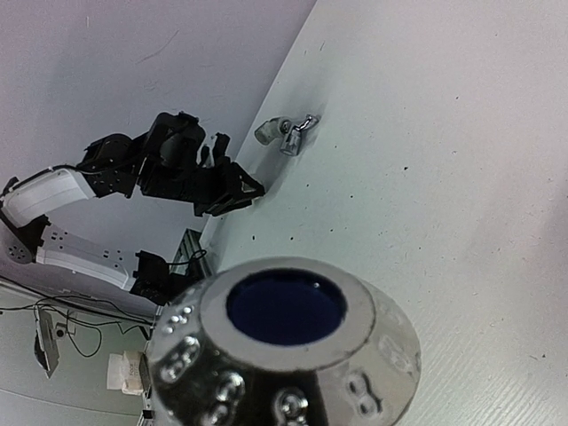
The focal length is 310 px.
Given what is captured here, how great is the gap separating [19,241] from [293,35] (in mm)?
728

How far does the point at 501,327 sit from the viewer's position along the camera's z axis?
0.566 ft

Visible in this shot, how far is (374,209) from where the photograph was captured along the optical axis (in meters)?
0.318

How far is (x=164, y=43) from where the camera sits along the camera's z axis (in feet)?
1.866

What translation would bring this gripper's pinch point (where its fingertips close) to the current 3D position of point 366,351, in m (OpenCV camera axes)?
(0.025, -0.009, -0.009)

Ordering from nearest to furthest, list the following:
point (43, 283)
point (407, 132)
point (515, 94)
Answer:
point (515, 94)
point (407, 132)
point (43, 283)

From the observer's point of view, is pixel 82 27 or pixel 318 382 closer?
pixel 318 382

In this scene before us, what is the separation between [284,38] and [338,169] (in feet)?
1.521

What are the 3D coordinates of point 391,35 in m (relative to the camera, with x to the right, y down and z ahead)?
(0.165, -0.258, 0.370)

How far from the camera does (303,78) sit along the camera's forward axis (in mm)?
559

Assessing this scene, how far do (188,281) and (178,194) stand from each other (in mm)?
253

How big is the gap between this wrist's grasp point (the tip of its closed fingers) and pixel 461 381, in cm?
18.3

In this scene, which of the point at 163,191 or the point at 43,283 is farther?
the point at 43,283

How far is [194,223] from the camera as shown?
77.1 cm

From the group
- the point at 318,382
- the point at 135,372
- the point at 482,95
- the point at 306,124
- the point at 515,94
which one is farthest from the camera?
the point at 135,372

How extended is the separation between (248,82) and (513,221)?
0.631m

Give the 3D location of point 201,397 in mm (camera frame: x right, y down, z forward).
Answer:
(-20, 49, 70)

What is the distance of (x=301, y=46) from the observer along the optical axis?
614mm

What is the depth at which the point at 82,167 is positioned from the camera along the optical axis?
1.164 ft

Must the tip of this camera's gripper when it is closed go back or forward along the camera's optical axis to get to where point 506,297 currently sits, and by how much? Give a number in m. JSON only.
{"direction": "forward", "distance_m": 0.083}

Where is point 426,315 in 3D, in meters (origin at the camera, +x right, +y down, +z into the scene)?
(0.127, 0.087, 0.231)

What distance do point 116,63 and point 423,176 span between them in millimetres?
632

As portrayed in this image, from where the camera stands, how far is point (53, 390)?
1.101m

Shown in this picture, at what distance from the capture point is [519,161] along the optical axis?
193mm

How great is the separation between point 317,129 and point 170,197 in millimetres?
243

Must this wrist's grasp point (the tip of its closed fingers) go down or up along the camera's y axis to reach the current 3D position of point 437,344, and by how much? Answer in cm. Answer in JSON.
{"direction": "down", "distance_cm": 5.7}

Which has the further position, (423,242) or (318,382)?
(423,242)
